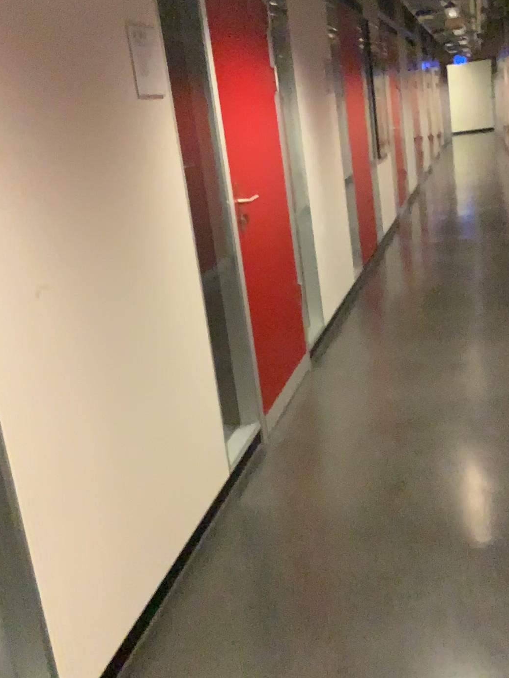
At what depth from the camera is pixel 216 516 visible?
2.89m

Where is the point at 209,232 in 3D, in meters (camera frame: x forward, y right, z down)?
(3.14, -0.18, -0.42)

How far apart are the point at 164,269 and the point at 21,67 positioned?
0.87 metres

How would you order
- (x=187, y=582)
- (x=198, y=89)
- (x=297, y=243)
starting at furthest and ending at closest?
(x=297, y=243) → (x=198, y=89) → (x=187, y=582)

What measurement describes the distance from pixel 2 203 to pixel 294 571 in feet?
4.74

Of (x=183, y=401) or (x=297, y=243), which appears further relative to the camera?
(x=297, y=243)

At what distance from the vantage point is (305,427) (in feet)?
11.8

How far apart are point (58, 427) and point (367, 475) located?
149cm

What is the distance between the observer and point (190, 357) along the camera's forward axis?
107 inches

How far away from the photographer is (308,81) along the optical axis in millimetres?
4670

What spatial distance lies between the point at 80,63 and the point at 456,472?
6.38ft

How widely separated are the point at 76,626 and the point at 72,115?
1.27 meters

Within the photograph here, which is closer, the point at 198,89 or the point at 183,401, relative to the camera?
the point at 183,401

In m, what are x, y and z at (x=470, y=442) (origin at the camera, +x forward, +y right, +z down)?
(3.18, 0.88, 0.42)

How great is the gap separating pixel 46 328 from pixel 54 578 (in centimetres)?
58

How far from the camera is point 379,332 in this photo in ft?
15.7

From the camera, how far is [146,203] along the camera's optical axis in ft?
8.03

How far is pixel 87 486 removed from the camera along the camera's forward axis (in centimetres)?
202

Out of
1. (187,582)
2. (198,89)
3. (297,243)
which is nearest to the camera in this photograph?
(187,582)

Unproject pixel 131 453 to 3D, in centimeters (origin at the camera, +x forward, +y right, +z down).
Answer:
(226, -35, 32)

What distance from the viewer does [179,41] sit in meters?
2.98

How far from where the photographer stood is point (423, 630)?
2.12 meters
